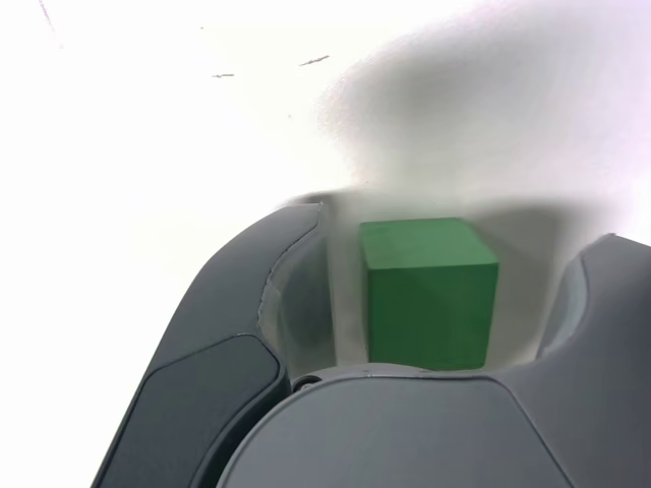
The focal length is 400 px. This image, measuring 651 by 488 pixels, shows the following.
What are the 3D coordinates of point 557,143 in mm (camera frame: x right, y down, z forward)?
(84, -36, 141)

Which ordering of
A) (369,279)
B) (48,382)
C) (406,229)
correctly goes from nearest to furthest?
1. (369,279)
2. (406,229)
3. (48,382)

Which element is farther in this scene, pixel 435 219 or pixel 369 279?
pixel 435 219

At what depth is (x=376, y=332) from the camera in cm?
12.5

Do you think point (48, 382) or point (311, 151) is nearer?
point (311, 151)

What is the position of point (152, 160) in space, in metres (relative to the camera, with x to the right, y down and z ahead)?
(-0.063, -0.031, 0.145)

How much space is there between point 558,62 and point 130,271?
177 millimetres

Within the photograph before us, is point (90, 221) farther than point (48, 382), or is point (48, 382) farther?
point (48, 382)

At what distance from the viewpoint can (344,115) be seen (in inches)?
5.43

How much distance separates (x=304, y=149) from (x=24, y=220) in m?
0.115

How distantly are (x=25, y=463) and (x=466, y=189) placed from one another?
0.263m

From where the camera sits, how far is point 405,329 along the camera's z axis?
124 mm

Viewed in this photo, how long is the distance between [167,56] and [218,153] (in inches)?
1.38

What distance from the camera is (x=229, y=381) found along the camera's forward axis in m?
0.067

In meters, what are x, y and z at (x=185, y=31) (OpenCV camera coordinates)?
(-0.044, -0.069, 0.128)

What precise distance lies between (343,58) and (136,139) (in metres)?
0.078

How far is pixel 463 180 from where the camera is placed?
0.481 feet

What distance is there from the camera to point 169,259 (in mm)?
162

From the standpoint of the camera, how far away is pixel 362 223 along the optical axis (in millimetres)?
154

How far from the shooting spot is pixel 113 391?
19.2 centimetres

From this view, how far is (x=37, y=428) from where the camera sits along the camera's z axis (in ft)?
0.664

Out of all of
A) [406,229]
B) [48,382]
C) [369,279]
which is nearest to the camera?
[369,279]

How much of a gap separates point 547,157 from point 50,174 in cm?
18.4
